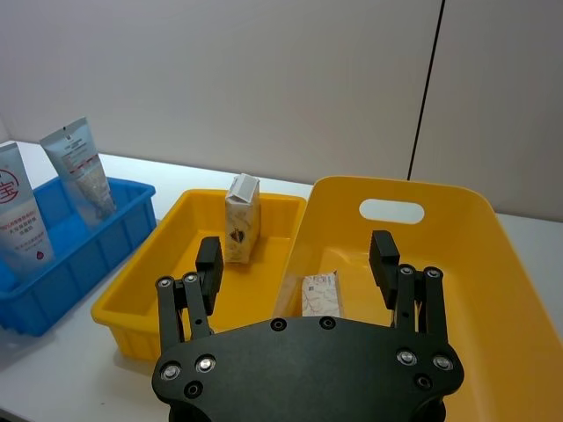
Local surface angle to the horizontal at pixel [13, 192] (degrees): 81
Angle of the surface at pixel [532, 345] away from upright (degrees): 3
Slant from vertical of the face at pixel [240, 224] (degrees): 1
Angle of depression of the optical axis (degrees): 33
